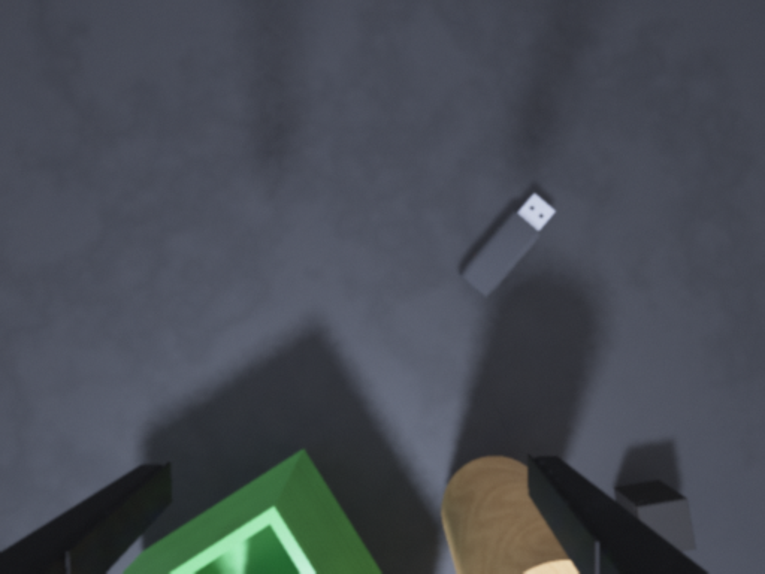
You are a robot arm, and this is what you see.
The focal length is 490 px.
Would a move to the left bring the gripper in line with the cylinder near (498, 522)? Answer yes or no.
No.
Please say distance from gripper finger tip until the cube near (659, 510). Give it in centimeters. Number only.
14.7
Looking at this frame, how far are the fingertips from point (752, 343)? Give it in centimeters. Number only.
20.0
Looking down the gripper's axis, how far ahead of the tips is the USB stick near (505, 245)? Give it in centimeters. Number only.
9.1
With 2 cm more along my pointing direction, would I still be short of the cylinder near (498, 522)? Answer yes or no.
Yes.
wrist camera: gripper needs up or down to point at the cylinder near (498, 522)?
down
